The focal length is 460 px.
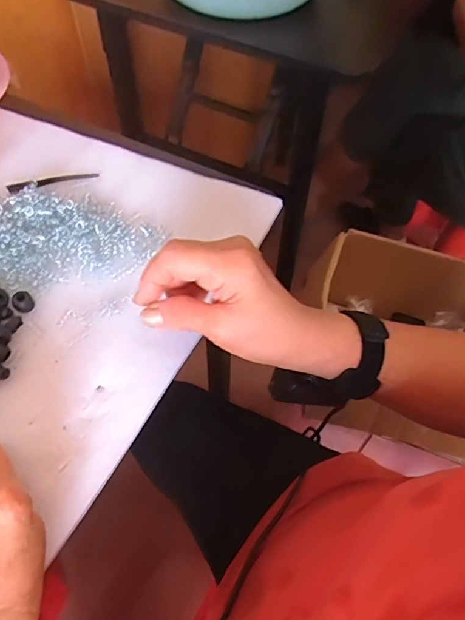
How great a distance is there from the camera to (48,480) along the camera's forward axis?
0.31m

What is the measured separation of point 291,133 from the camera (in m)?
0.78

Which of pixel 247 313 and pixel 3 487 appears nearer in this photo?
pixel 3 487

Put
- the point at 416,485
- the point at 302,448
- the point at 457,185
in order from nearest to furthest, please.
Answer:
the point at 416,485 → the point at 302,448 → the point at 457,185

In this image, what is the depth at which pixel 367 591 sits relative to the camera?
0.702ft

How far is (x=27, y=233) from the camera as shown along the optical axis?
16.66 inches

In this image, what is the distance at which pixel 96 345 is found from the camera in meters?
0.37

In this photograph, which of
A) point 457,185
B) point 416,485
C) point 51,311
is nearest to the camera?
point 416,485

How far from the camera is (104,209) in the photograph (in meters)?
0.46

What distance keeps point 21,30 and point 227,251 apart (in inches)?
24.52

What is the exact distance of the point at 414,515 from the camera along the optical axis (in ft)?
0.78

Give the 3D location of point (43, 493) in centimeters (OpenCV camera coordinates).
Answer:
(-13.1, 12.9, 30.0)

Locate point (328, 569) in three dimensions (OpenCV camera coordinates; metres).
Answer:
(0.058, 0.158, 0.254)

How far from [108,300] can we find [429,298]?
523 millimetres

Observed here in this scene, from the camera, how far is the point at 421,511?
23.7 centimetres

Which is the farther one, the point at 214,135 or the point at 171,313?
the point at 214,135

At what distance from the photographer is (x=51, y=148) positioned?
0.54m

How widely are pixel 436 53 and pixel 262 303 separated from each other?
777mm

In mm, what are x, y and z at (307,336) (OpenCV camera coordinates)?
(52, 22, 323)

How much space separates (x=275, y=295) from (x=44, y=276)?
21.5 cm

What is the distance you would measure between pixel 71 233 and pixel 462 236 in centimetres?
85.1

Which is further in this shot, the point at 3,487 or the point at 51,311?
the point at 51,311

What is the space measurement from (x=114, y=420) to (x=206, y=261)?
0.447 ft
